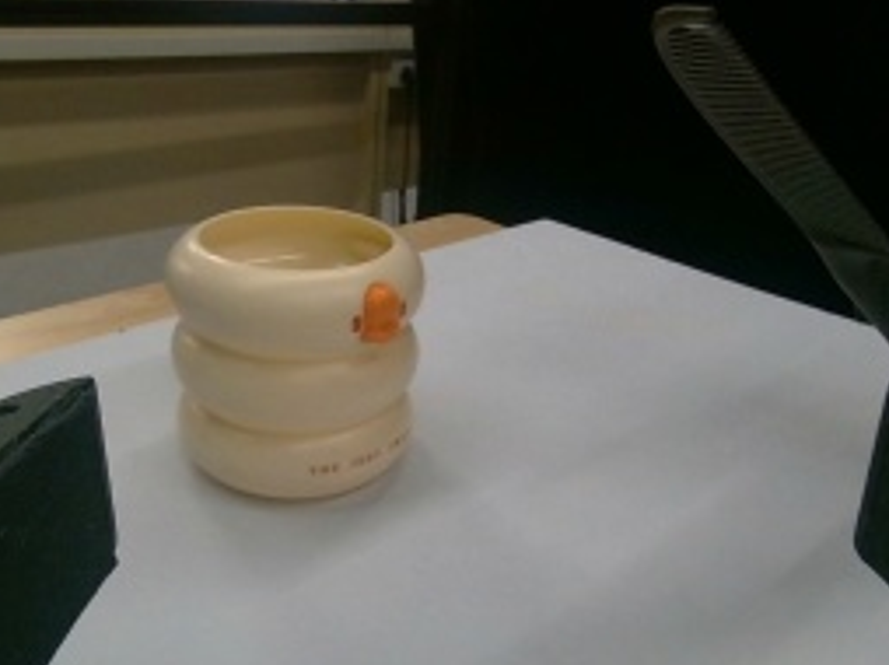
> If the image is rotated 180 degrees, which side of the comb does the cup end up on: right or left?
right
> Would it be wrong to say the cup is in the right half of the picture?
yes
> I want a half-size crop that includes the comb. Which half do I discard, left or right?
left
